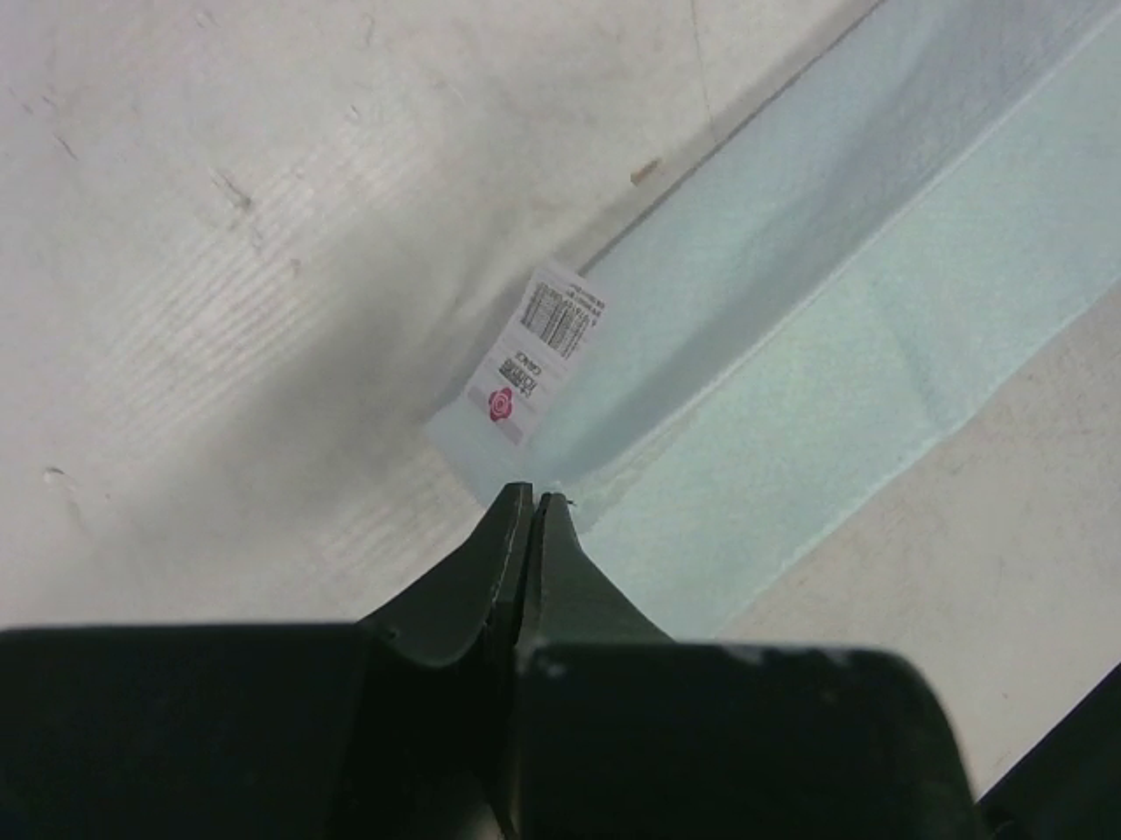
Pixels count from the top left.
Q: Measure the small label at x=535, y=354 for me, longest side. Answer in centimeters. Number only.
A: 5.2
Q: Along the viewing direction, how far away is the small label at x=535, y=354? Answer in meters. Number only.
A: 0.216
